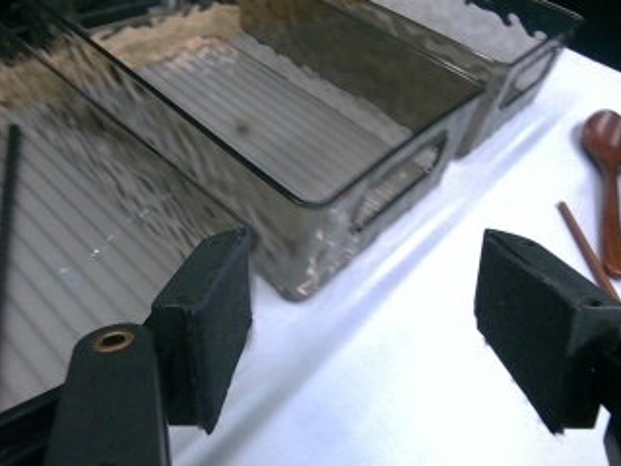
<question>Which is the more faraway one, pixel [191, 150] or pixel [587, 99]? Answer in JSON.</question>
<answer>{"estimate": "pixel [587, 99]"}</answer>
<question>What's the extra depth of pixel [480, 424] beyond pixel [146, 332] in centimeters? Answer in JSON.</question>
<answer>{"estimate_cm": 12.5}</answer>
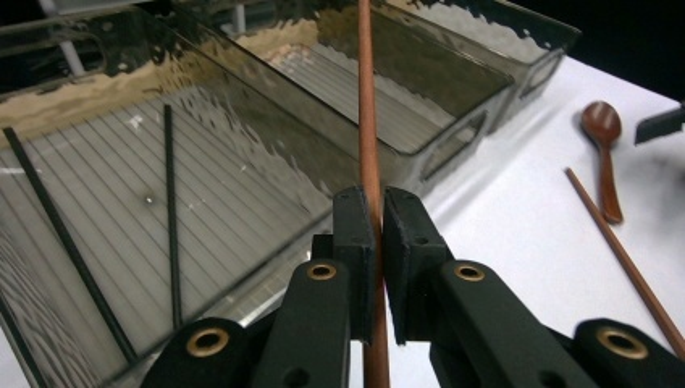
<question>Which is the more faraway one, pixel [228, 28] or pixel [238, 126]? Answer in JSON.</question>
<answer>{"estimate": "pixel [228, 28]"}</answer>
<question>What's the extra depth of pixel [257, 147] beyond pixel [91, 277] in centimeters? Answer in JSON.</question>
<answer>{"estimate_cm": 5.5}</answer>
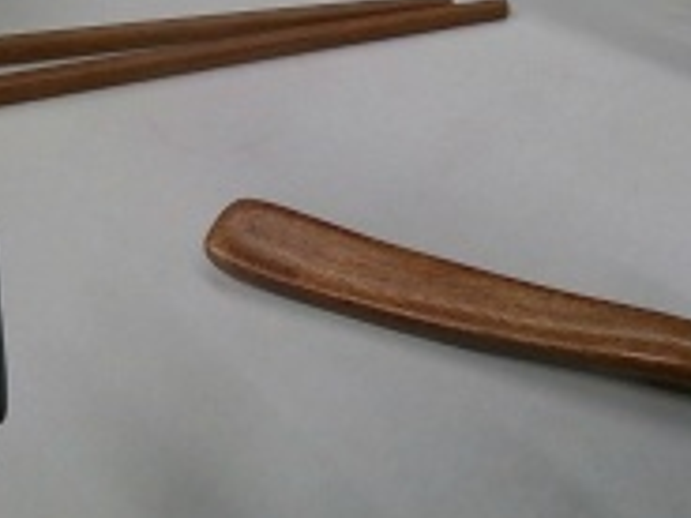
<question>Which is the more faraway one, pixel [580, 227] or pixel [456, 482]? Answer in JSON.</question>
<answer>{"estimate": "pixel [580, 227]"}</answer>
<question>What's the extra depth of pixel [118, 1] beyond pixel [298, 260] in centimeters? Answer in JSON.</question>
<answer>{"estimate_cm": 6.4}</answer>
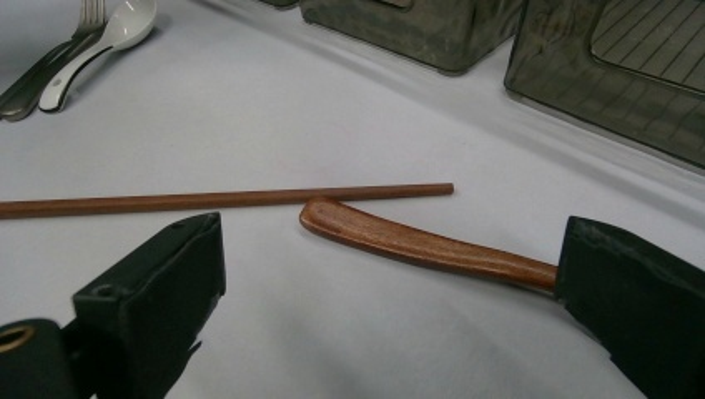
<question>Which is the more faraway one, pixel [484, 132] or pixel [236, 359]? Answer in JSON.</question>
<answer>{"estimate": "pixel [484, 132]"}</answer>
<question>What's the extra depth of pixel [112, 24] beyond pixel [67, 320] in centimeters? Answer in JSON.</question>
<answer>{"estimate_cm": 16.4}</answer>
